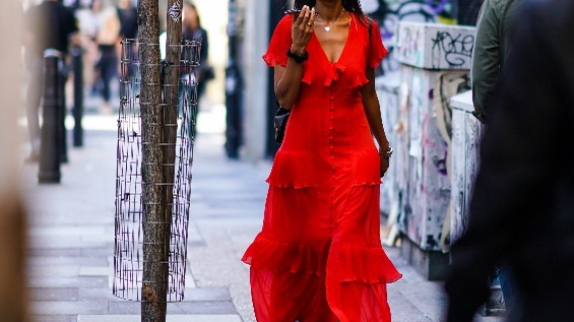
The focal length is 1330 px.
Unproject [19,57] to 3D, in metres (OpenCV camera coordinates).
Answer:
(-0.44, -0.17, 2.20)

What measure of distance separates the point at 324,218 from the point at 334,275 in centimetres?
26

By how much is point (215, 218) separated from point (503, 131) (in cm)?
858

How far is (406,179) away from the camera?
8441 mm

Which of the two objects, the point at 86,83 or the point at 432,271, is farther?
the point at 86,83

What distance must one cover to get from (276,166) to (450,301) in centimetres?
336

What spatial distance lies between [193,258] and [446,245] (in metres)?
1.92

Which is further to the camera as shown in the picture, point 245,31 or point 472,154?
point 245,31

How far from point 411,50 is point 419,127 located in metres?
0.51

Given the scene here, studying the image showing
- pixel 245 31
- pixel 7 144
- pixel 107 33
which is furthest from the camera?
pixel 107 33

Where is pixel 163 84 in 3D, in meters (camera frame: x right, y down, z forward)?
(-0.51, -0.31, 5.43)

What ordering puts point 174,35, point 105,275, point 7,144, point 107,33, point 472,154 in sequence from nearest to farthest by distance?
point 7,144 < point 174,35 < point 472,154 < point 105,275 < point 107,33

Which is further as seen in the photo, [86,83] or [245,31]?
[86,83]

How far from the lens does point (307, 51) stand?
5594 mm

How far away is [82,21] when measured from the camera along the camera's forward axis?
30995mm

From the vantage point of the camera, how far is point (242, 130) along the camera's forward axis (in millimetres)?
16763

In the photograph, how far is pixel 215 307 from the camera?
23.6ft

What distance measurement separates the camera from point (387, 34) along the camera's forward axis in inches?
467

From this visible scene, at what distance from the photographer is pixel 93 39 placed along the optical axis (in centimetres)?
3026

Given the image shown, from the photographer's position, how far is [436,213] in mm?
7746

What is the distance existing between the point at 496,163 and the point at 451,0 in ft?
31.6

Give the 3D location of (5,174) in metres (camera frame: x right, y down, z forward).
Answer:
(-0.46, 0.02, 2.18)

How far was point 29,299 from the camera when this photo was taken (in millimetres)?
2264
